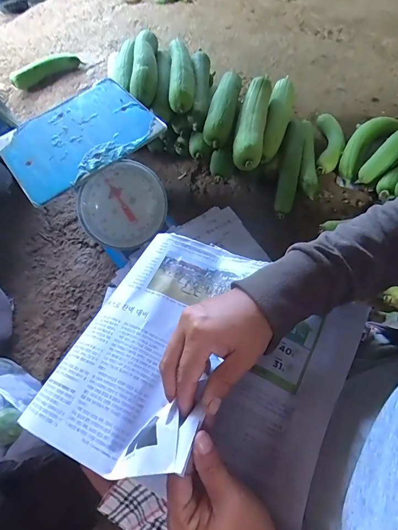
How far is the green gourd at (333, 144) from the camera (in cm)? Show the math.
Opposite edges: (327, 113), (327, 173)
True size ≈ 17.1 cm
Size in pixels = 173 - 113 = 60 px
Focal length ≈ 310 px
Distance from the camera = focal length · true size / size in pixels = 310 · 17.1 / 60 = 88.3 cm
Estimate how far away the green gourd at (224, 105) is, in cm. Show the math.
Opposite edges: (234, 71), (213, 148)
True size ≈ 20.4 cm
Size in pixels = √((234 - 213)² + (148 - 71)²) = 80 px
Distance from the camera = focal length · true size / size in pixels = 310 · 20.4 / 80 = 79.0 cm
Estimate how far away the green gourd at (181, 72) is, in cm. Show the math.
Opposite edges: (180, 40), (180, 113)
True size ≈ 19.3 cm
Size in pixels = 113 - 40 = 73 px
Distance from the camera = focal length · true size / size in pixels = 310 · 19.3 / 73 = 82.0 cm
